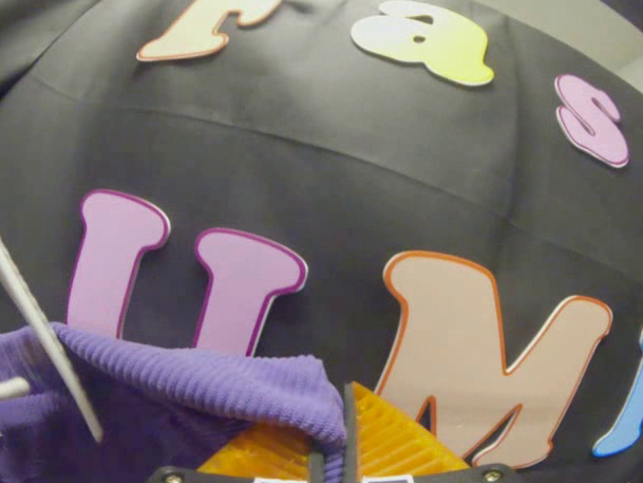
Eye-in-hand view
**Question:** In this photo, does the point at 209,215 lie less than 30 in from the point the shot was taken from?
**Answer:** Yes.

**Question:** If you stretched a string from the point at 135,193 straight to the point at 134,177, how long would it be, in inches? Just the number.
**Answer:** 1

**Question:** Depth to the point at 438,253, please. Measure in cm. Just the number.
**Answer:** 34

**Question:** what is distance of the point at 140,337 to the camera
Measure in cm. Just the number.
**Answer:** 33

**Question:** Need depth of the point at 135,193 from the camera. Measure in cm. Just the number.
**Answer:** 36

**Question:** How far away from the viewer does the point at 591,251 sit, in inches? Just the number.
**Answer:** 14

